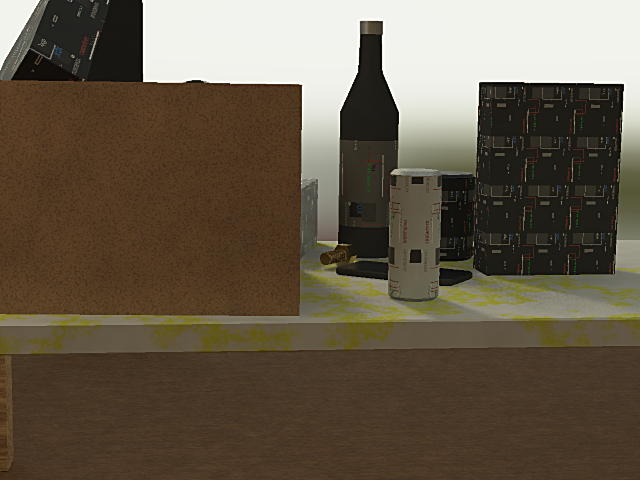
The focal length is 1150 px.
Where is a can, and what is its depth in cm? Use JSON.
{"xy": [414, 234], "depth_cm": 116.5}
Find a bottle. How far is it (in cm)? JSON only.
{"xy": [367, 151], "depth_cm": 145.0}
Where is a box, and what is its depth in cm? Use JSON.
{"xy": [547, 178], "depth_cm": 134.1}
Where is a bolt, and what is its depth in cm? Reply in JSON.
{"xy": [339, 255], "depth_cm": 139.1}
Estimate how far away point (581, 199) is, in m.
1.351
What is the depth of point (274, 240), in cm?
108.7
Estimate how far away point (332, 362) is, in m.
4.289
